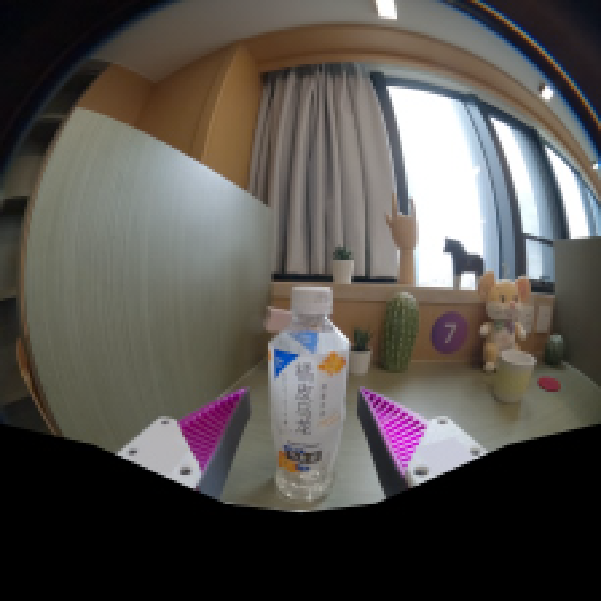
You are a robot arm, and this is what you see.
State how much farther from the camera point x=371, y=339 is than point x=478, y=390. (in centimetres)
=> 23.9 cm.
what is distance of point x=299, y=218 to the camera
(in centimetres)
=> 83.8 cm.
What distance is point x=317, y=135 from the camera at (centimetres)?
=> 84.2 cm.
